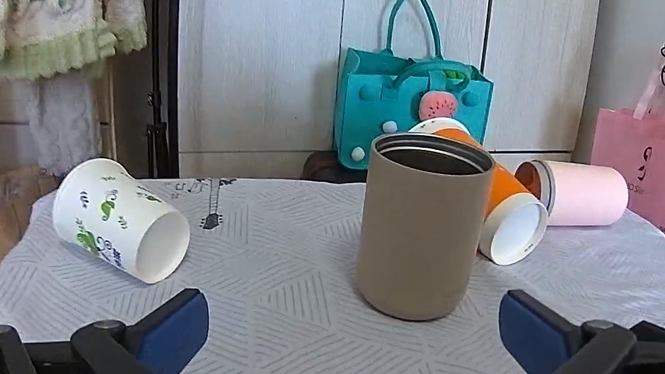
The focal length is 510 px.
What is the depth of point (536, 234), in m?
0.389
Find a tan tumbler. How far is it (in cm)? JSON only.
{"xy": [427, 192], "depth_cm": 27.3}
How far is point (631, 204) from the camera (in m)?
1.001
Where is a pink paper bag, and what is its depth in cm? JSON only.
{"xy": [655, 152], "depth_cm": 93.7}
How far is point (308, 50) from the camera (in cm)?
105.5
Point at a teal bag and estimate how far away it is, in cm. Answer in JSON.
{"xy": [381, 88], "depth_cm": 91.3}
